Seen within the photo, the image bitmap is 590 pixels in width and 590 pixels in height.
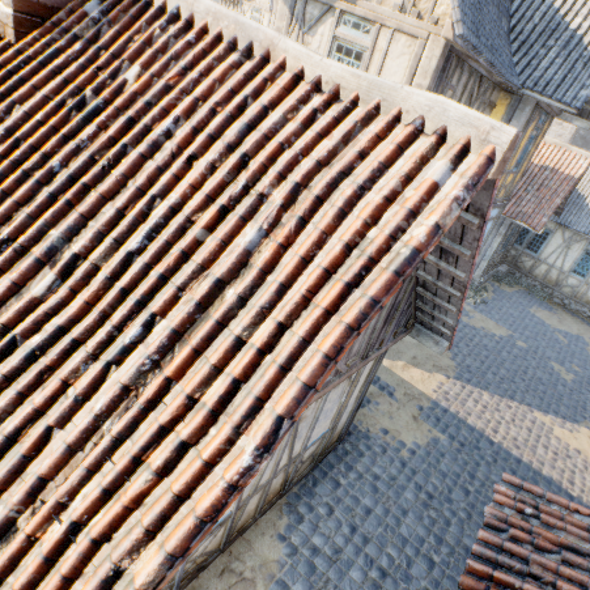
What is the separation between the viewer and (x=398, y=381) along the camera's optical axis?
10414 millimetres

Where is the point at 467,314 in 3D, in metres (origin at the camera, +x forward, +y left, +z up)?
(15.32, -6.61, -0.78)

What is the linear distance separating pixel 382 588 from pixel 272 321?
18.0ft

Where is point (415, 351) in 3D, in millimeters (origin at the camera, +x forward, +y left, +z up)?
(11942, -3582, -1692)

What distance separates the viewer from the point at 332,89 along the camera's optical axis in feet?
11.0

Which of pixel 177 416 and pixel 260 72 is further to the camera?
pixel 260 72

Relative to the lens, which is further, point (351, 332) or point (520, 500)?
point (520, 500)

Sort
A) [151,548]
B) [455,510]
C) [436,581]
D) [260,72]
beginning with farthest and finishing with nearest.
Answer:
[455,510], [436,581], [260,72], [151,548]

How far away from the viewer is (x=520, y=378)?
40.2ft

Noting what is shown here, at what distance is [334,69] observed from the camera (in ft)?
11.1

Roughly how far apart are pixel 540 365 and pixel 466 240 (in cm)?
1216

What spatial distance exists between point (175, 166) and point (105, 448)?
2.02 metres

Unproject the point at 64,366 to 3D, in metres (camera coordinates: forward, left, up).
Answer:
(2.85, 1.46, -0.48)

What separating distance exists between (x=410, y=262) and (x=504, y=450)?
28.7 feet

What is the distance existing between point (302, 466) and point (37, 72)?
238 inches

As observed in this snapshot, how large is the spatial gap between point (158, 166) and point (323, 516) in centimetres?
580

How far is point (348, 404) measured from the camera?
710 cm

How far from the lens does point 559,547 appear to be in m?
3.29

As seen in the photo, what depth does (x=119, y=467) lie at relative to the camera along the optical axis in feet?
7.91

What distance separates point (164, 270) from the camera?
9.62 feet

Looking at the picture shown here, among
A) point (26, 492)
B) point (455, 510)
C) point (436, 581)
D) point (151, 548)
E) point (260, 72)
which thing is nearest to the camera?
point (151, 548)

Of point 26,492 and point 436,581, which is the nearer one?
point 26,492

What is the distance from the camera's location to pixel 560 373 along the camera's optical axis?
1331cm
